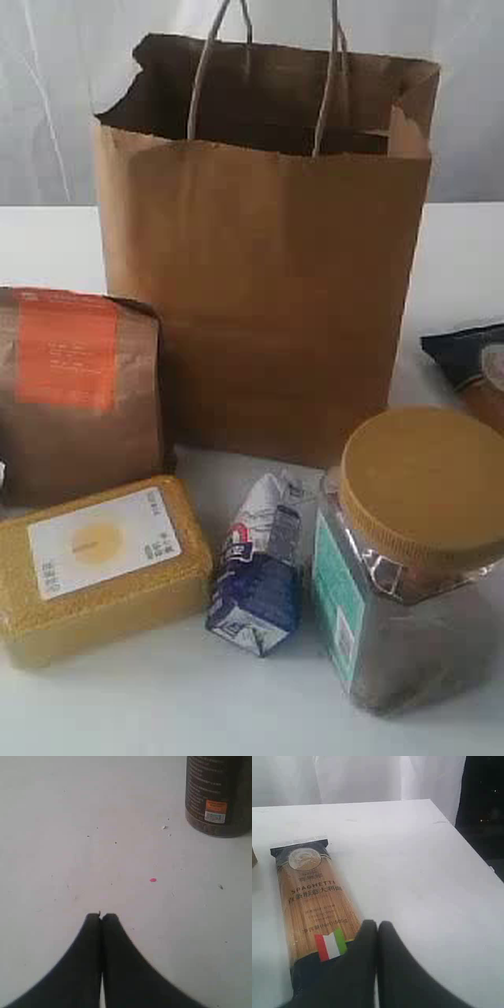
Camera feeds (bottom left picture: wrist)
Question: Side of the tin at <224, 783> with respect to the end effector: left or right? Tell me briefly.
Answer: Measured against the claw, the tin at <224, 783> lies right.

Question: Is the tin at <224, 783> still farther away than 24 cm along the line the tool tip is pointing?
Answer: No

